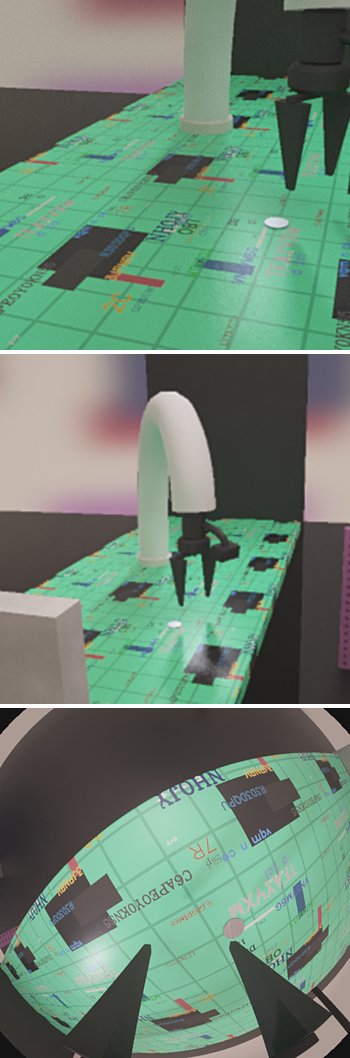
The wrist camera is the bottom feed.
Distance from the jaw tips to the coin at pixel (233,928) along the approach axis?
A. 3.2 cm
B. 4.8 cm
A
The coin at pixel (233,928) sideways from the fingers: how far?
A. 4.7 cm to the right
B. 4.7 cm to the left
A
